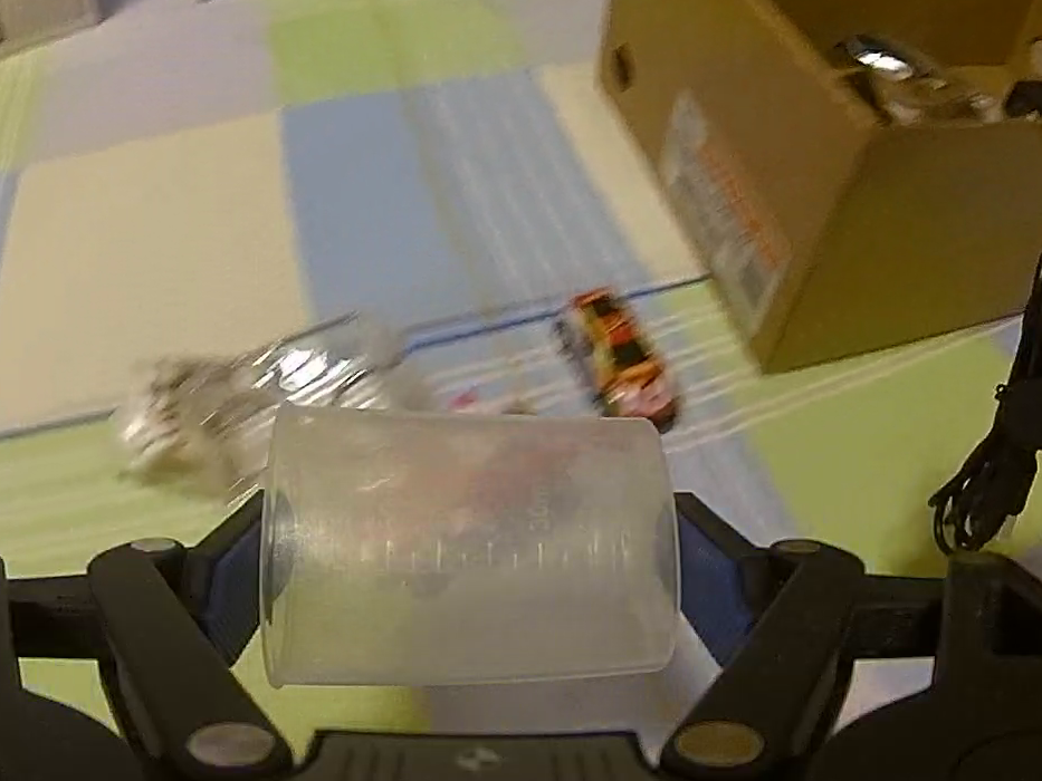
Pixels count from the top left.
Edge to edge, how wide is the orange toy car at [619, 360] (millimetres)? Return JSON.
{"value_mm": 29}

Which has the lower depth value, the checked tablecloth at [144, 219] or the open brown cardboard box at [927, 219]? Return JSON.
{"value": "open brown cardboard box"}

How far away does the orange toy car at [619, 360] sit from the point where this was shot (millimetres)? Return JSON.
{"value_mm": 306}

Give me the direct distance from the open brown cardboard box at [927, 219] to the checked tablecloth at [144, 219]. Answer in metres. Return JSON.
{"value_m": 0.333}

